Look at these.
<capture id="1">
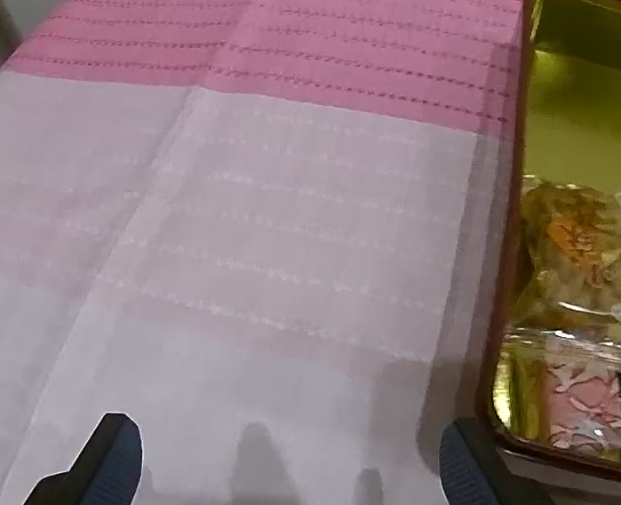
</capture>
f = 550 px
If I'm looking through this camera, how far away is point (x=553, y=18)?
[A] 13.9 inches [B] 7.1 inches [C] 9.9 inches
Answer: C
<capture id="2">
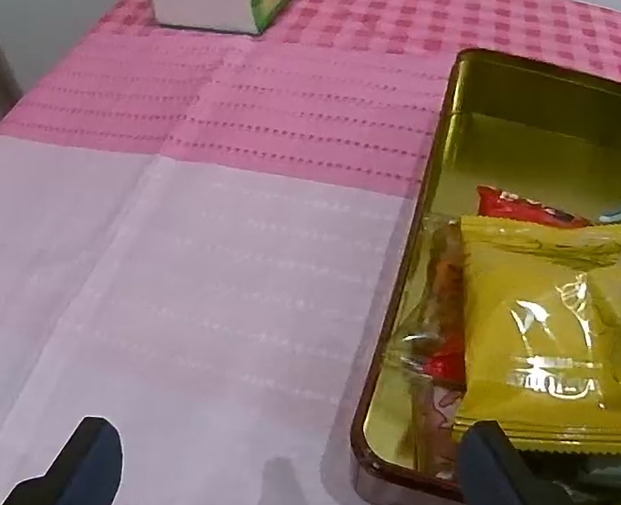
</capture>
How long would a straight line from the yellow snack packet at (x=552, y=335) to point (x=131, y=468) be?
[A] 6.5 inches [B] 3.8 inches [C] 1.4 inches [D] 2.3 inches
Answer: A
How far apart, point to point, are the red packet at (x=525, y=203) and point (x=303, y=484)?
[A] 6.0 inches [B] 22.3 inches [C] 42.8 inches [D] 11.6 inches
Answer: A
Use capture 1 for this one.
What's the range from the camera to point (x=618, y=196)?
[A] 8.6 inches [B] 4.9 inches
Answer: A
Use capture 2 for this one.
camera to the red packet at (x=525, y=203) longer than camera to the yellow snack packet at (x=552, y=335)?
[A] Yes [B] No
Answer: A
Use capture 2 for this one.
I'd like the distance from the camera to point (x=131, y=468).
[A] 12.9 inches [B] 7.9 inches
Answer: B
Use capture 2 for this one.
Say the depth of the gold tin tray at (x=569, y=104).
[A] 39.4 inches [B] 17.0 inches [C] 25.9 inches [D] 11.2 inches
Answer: D
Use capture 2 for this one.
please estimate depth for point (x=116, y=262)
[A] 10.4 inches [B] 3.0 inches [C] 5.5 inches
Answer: A
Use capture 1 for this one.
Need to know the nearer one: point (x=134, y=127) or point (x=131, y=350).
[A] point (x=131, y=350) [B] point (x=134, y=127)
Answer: A
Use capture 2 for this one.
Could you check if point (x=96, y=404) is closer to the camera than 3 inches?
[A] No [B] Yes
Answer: A
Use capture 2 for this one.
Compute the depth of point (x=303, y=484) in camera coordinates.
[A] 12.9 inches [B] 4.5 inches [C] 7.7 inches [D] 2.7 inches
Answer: C
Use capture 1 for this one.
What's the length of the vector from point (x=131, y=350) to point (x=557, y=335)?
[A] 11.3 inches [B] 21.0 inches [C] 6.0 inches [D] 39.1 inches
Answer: C
